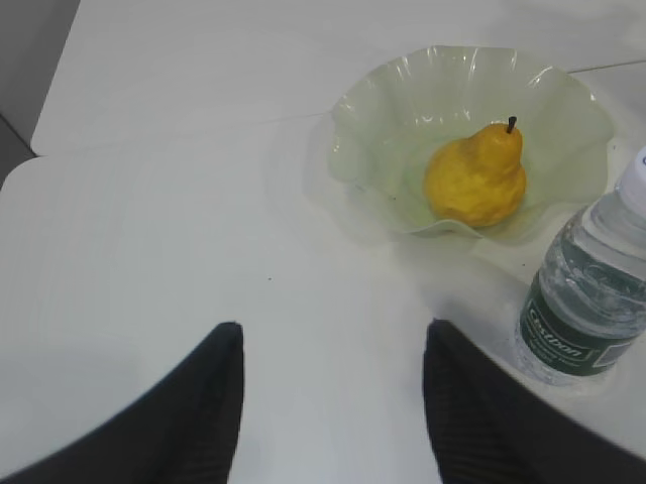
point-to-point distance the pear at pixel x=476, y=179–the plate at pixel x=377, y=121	13.1 cm.
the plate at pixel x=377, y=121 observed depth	45.0 cm.
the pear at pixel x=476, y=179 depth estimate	35.2 cm.
